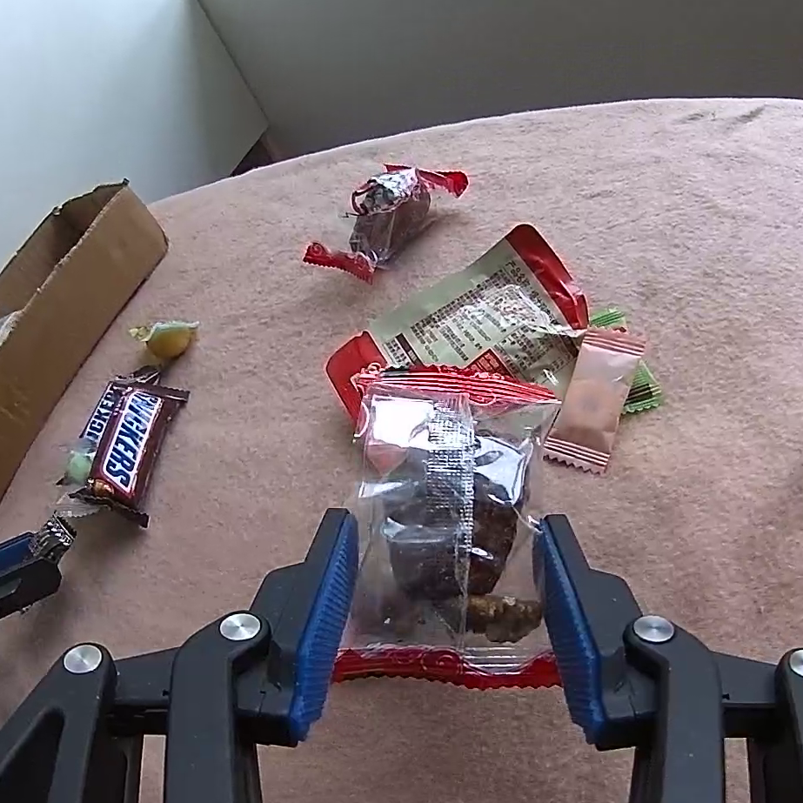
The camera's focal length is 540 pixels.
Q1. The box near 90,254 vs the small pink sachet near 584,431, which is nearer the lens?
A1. The small pink sachet.

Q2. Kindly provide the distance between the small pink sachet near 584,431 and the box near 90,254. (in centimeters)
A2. 32.8 cm.

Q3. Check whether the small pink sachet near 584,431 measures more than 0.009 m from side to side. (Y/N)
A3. Y.

